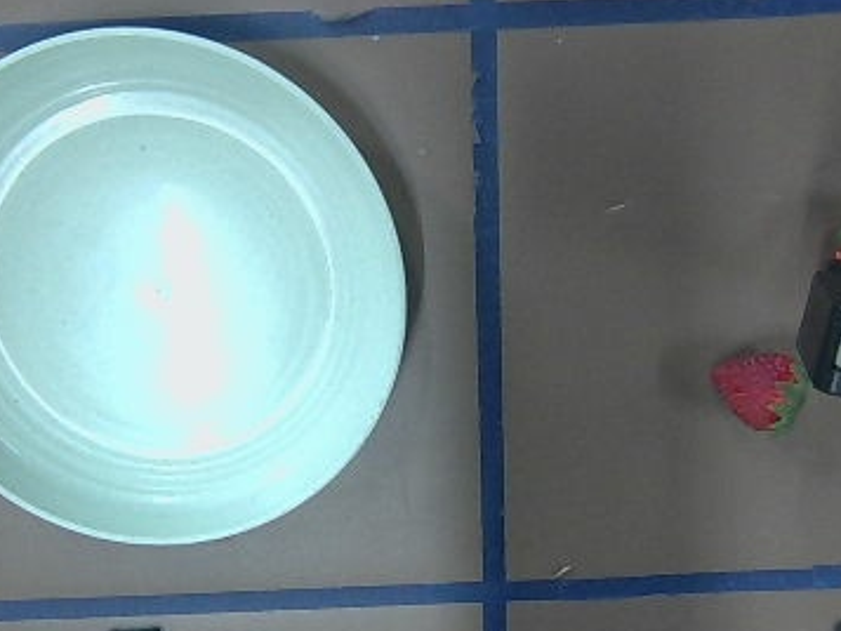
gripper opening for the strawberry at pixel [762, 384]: 33 mm
